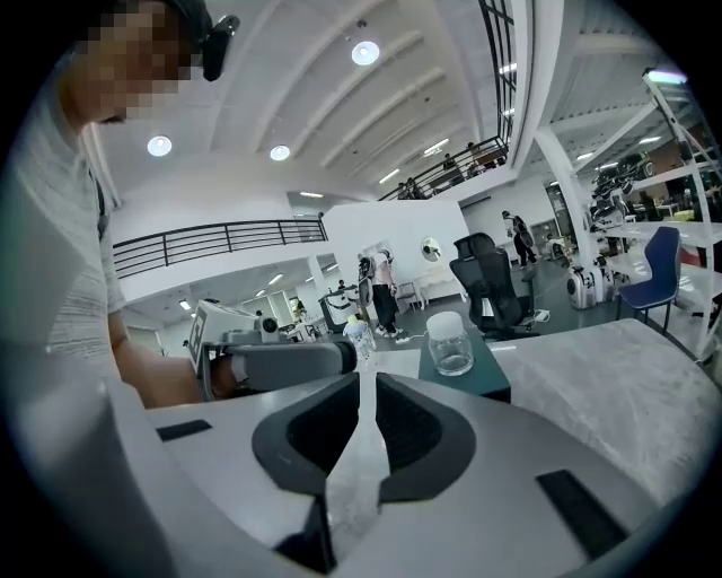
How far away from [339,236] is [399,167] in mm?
4687

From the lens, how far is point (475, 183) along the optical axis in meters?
3.712

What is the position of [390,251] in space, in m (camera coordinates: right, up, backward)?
(0.651, 1.016, -4.168)

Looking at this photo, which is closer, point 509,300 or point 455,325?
point 455,325

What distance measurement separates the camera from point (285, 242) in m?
4.510

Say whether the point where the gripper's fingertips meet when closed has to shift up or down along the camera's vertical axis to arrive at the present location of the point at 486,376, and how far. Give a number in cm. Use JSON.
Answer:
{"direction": "down", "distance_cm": 8.6}

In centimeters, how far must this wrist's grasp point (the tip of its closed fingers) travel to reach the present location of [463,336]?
23.7

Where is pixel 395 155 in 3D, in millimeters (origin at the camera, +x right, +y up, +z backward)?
(1288, 5774, -6002)

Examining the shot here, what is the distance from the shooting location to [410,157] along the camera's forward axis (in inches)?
235.56

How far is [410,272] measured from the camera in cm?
400.5

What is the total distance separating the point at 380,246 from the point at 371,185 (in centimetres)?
518.8

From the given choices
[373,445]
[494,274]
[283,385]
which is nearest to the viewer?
[283,385]

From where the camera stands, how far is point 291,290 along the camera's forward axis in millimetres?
7288

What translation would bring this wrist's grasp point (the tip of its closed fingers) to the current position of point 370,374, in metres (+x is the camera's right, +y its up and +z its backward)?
(0.029, -0.273, -0.526)

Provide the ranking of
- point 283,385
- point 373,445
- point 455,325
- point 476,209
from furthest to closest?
point 476,209, point 373,445, point 455,325, point 283,385

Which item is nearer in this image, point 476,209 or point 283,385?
point 283,385

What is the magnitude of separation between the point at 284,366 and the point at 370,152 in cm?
778.1

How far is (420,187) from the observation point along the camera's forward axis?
4905mm

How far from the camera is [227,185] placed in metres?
3.391

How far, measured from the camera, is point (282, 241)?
14.502 ft

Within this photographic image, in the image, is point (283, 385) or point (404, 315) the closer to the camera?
point (283, 385)

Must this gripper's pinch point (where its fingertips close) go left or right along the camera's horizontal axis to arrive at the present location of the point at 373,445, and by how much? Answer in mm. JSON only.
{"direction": "right", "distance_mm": 28}

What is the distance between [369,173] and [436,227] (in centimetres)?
524.7

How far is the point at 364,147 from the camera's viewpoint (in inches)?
211.18

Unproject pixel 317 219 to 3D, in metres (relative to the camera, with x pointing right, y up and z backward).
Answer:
(-1.651, 2.517, -5.553)

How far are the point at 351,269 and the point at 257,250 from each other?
2610 millimetres

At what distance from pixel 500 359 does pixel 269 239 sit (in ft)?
16.446
